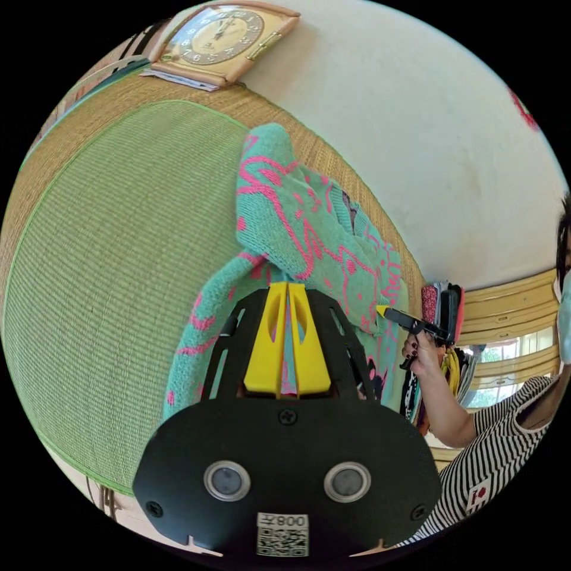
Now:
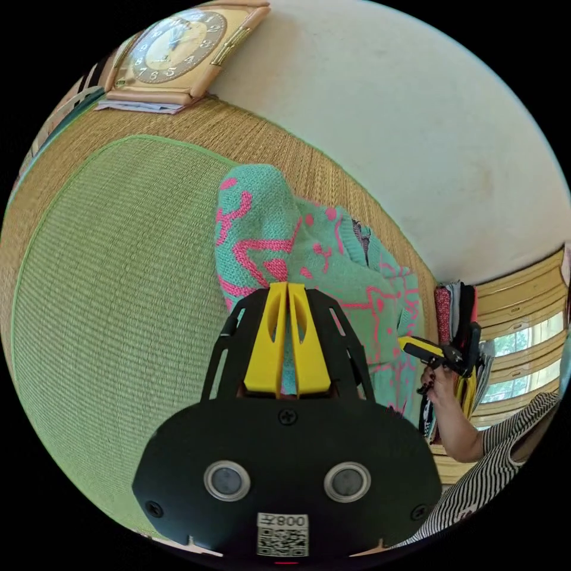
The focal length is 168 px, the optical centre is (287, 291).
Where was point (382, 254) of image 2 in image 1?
[368, 226]
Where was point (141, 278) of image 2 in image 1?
[176, 183]
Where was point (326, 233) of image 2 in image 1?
[318, 193]
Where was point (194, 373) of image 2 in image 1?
[198, 254]
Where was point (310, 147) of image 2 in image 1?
[315, 136]
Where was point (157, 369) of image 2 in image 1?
[168, 244]
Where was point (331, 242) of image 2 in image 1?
[322, 199]
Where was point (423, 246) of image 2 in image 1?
[412, 240]
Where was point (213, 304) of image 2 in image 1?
[225, 210]
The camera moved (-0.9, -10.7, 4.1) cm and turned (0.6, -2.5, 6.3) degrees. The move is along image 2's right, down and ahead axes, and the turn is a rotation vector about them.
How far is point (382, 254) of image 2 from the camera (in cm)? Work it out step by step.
In image 1: (368, 226)
Lens distortion: too large to triangulate
Estimated depth ≈ 35.1 cm
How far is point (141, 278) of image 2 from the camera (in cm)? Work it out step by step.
In image 1: (176, 183)
Lens distortion: too large to triangulate
Estimated depth ≈ 12.4 cm
